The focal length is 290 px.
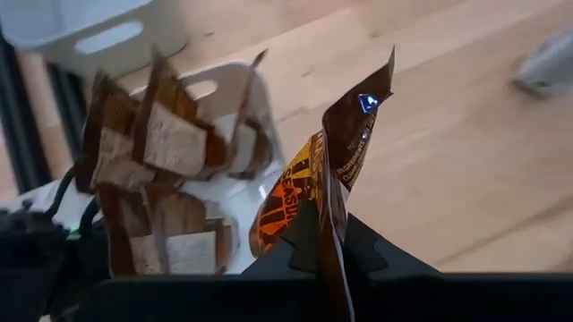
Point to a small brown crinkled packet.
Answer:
(327, 165)

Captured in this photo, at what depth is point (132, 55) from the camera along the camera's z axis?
0.972 feet

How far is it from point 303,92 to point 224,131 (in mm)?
93

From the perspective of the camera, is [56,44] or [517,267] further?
[517,267]

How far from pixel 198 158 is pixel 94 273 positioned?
0.377 ft

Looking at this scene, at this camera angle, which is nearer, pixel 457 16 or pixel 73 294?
pixel 73 294

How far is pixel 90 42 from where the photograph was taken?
0.266 m

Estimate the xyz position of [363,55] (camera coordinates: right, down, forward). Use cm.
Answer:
(8.3, -11.9, 31.9)

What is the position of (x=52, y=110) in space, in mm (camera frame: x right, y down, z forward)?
(-252, -57, 305)

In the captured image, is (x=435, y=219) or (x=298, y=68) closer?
(x=435, y=219)

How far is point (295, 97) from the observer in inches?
12.15

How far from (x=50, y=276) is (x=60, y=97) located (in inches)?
8.30

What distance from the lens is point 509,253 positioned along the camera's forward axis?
28.2cm

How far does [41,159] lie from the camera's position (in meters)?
0.286

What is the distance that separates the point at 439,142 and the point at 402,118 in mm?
45

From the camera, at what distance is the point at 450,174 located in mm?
296

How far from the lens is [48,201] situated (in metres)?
0.266

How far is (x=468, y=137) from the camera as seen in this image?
304 mm
